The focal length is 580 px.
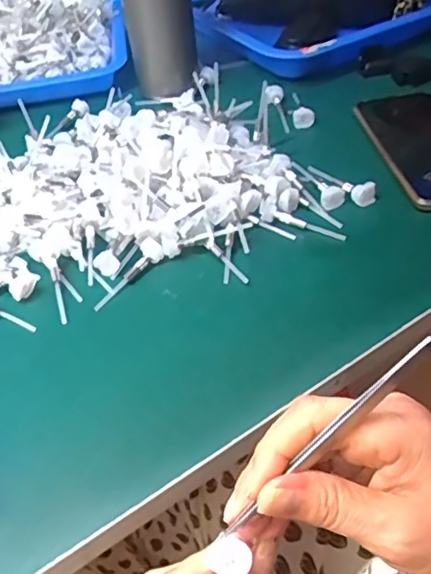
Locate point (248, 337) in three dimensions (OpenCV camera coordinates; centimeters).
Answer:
(2.1, 3.2, 36.9)

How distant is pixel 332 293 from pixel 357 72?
11.94 inches

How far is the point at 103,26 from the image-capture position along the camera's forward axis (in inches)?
27.13

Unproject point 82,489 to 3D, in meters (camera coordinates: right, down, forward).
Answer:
(-0.073, 0.112, 0.314)

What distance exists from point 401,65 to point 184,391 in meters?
0.416

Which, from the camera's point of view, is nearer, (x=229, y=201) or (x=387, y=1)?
(x=229, y=201)

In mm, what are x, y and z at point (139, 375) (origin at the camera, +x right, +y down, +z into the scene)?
(-48, 56, 358)

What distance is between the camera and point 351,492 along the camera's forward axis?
23.9 centimetres

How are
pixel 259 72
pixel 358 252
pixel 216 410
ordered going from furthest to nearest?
pixel 259 72 → pixel 358 252 → pixel 216 410

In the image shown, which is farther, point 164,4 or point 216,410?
point 164,4

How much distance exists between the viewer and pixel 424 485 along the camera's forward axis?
0.760 feet

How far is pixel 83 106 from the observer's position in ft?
1.895

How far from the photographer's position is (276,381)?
345 millimetres

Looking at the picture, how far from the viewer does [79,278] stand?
415mm

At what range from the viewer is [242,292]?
1.300 ft

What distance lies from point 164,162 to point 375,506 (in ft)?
0.960

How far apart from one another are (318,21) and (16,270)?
1.467ft

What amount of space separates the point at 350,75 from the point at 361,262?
0.880 feet

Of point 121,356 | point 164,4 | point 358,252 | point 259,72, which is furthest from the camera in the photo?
point 259,72

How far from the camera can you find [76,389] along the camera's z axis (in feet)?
1.165

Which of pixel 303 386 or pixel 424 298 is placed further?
pixel 424 298

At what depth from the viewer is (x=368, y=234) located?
43.0cm

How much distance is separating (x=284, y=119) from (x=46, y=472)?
1.287 feet
